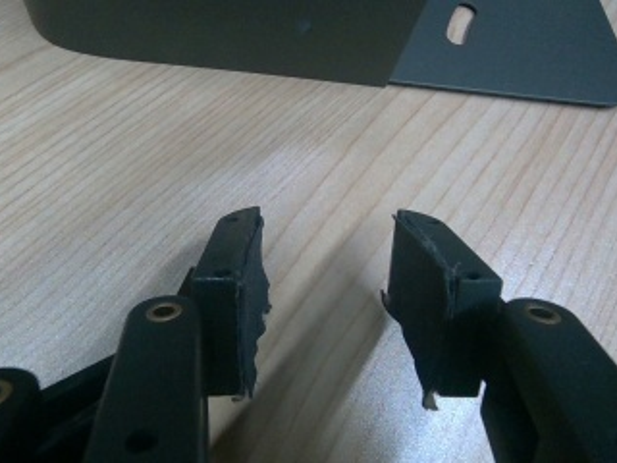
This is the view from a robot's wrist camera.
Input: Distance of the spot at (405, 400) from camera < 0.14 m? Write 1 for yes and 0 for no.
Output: 1
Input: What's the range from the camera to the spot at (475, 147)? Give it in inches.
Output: Depth: 5.6 in.
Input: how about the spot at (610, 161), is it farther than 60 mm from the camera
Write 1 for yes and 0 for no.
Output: 1
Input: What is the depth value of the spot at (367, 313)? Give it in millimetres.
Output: 112 mm from the camera.
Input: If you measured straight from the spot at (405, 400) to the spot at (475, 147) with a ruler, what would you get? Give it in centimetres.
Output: The distance is about 8.5 cm.
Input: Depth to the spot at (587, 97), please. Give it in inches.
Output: Somewhere near 6.3 in.
